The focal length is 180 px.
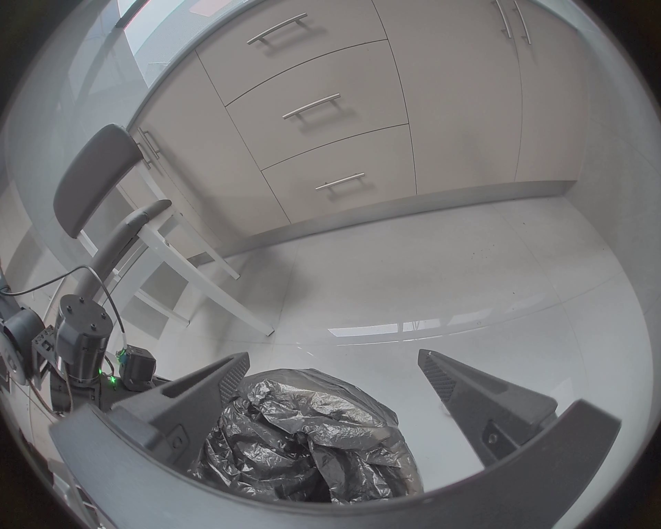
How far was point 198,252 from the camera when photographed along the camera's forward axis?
0.836 m

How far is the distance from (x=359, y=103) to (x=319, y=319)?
1.894ft

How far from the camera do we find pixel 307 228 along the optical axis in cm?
74.5

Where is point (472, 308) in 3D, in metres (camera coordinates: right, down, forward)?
(0.340, 0.106, 0.350)

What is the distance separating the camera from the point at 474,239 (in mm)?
466

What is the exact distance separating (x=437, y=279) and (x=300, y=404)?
443 millimetres

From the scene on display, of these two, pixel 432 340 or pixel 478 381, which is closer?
pixel 478 381

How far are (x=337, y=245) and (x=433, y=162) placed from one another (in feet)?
1.398

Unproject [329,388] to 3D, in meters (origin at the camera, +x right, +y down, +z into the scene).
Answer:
(-0.001, 0.118, 0.150)

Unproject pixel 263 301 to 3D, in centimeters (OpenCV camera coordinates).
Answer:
(-23.4, 13.1, 60.1)

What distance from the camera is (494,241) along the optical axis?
432 mm

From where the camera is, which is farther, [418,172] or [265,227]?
[265,227]

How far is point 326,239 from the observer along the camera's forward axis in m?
0.716

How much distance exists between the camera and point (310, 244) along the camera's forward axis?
73.2 cm

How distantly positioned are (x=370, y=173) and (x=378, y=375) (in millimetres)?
533

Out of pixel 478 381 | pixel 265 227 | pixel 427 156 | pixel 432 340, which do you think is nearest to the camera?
pixel 478 381

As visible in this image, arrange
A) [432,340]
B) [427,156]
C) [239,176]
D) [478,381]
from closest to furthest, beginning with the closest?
[478,381] → [432,340] → [427,156] → [239,176]

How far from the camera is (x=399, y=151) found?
429mm

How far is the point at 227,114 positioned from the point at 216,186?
0.261 metres

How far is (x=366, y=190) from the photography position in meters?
0.536

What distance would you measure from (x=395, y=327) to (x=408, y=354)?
0.070 metres

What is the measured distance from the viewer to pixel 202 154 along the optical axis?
45.1 cm
